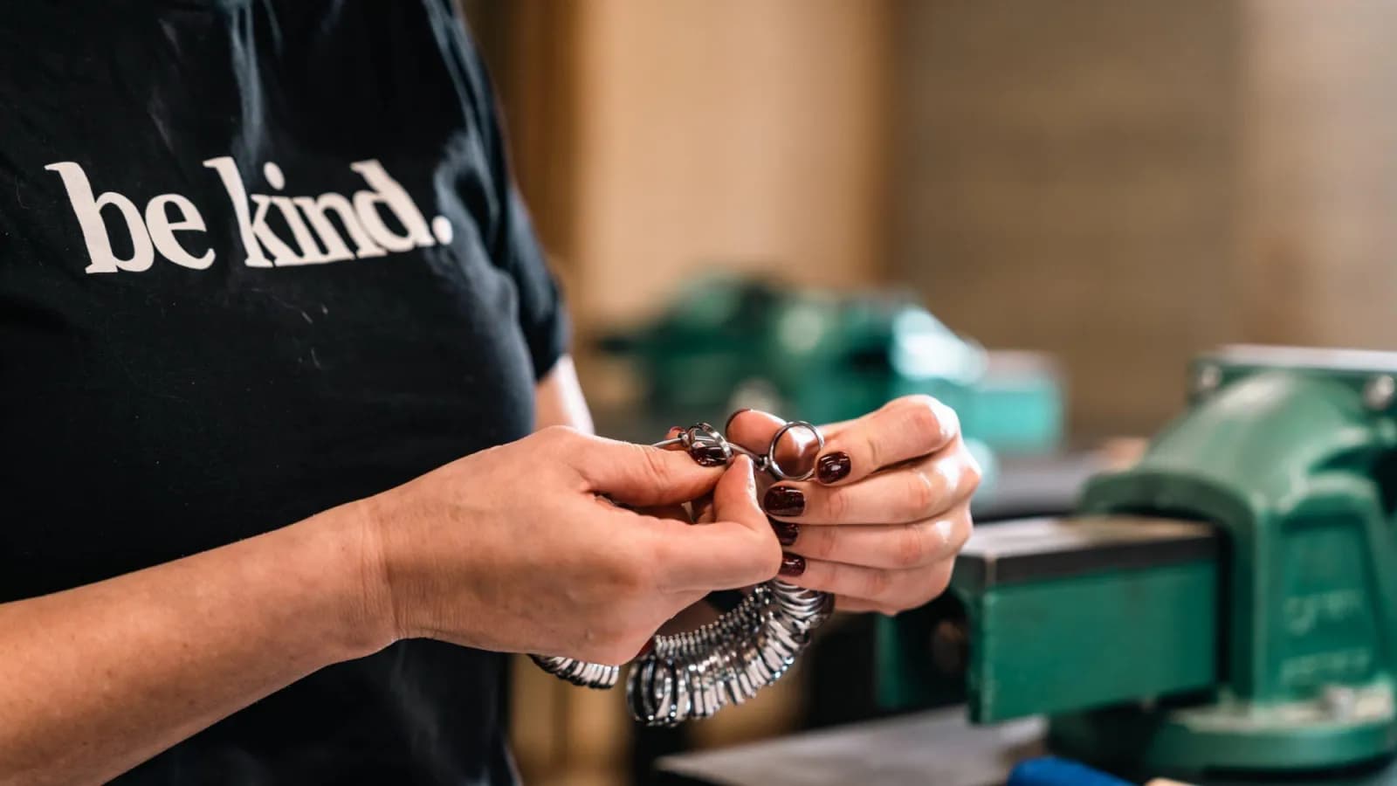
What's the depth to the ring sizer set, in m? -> 0.710 meters.
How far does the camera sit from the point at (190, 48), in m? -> 0.694 meters.
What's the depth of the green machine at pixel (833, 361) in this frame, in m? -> 1.694 meters.
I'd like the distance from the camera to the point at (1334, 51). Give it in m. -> 2.007 meters.
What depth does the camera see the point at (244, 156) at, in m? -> 0.695 meters.
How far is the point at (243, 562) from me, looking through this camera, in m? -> 0.605 meters.
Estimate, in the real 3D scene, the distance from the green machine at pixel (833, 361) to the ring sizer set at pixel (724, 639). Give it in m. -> 0.996 meters.
